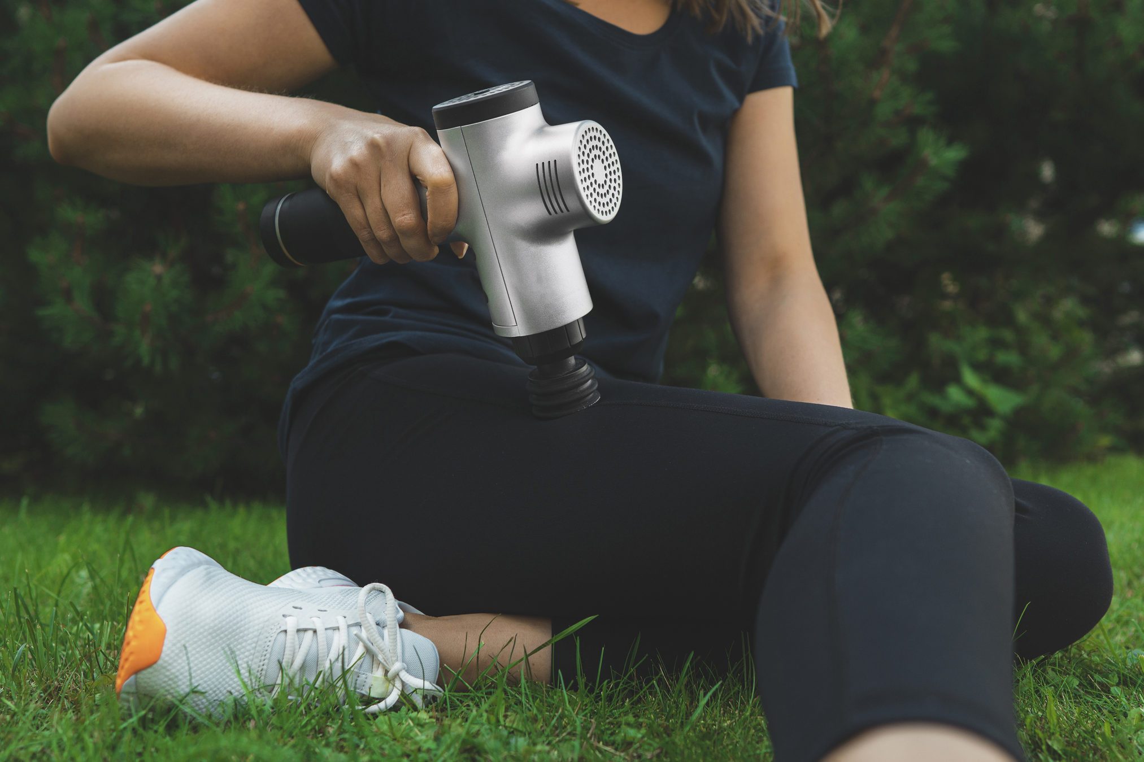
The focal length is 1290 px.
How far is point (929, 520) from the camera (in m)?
0.65
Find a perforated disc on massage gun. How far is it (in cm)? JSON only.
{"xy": [599, 172], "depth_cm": 76.2}
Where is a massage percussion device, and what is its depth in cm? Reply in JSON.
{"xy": [501, 226], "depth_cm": 77.6}
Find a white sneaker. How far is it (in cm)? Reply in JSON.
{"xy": [264, 641], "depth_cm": 80.5}
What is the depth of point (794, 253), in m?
1.12
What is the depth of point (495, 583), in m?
0.83
